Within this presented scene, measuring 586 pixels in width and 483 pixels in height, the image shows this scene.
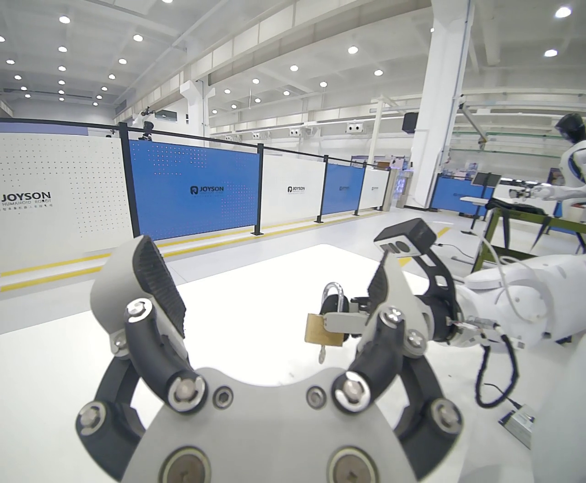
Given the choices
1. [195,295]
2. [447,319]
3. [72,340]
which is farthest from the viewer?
[195,295]

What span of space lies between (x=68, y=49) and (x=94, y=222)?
6.716m

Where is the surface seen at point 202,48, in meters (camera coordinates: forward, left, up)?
(5.323, 1.911, 5.015)

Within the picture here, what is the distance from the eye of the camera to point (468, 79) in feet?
15.510

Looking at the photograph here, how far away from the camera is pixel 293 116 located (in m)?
6.461

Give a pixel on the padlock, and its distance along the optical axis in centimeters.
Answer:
(320,330), 25.5 centimeters

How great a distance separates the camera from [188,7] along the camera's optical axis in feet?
13.500

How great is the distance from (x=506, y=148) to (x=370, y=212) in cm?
371.6

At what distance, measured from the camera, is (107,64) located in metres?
5.728

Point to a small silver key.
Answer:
(322, 353)

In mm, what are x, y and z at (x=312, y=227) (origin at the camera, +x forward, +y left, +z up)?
(3575, -573, 279)

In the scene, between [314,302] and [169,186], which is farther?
[169,186]

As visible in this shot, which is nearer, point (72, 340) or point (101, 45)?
point (72, 340)

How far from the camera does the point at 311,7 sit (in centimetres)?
403.0

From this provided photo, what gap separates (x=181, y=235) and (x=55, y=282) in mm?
1091

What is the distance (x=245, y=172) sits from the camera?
2650mm

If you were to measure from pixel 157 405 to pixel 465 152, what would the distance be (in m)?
7.587

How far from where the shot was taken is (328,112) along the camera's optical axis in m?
6.345

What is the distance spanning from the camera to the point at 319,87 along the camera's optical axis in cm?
622.3
